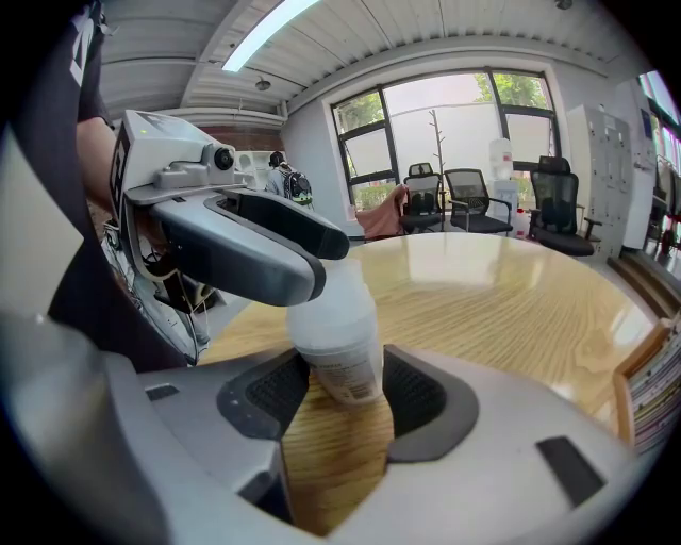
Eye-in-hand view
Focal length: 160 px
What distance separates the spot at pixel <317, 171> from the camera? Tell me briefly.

That's 2.80 meters.

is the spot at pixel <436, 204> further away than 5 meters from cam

no

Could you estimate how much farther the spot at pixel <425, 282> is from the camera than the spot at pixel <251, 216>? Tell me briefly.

Around 0.10 meters, I think.

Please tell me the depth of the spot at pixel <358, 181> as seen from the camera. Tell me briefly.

2.81 meters, roughly.

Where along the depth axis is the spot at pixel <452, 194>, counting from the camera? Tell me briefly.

The camera is 1.44 meters from the spot at pixel <452, 194>.

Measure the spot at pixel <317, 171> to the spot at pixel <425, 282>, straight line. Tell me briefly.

Around 3.24 meters.

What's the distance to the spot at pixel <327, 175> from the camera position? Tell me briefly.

Around 2.74 meters.

